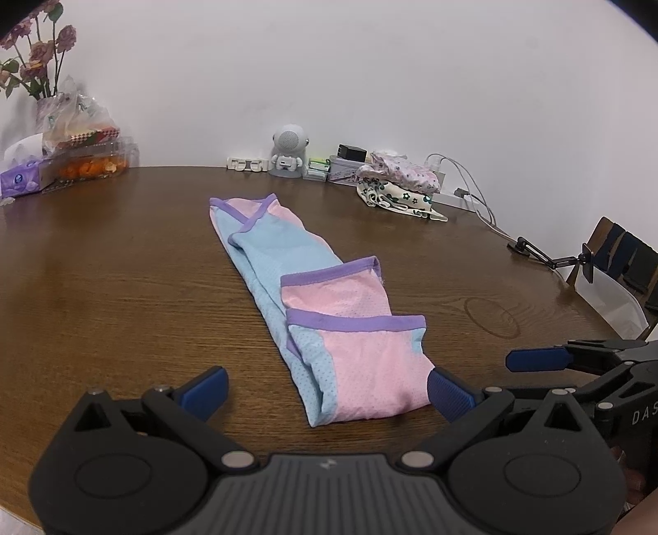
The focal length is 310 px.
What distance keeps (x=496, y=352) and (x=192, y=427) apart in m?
0.292

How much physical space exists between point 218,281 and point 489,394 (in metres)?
0.265

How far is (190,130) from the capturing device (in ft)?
2.131

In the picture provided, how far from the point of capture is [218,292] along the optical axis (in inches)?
10.89

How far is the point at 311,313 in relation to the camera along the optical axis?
217mm

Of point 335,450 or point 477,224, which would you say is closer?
point 335,450

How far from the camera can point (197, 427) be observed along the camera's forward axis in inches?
2.80

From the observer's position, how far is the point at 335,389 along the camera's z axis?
177mm

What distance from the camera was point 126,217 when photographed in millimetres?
383

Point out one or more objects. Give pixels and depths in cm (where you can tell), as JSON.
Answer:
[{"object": "chair", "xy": [617, 271]}, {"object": "brown wooden table", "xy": [115, 288], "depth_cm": 24.9}]

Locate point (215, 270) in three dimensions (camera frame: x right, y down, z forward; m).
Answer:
(-0.119, -0.025, 0.307)

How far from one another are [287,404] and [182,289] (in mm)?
158

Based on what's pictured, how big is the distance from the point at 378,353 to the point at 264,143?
68.3cm

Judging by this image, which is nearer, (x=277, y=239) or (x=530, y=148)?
(x=277, y=239)

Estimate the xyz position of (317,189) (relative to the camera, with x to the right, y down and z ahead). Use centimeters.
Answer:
(-2.3, -22.8, 64.0)

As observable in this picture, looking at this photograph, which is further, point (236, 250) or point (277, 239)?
point (277, 239)

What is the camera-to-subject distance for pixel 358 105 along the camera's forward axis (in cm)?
67.5

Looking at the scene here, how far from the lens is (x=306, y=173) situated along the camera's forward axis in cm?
71.0
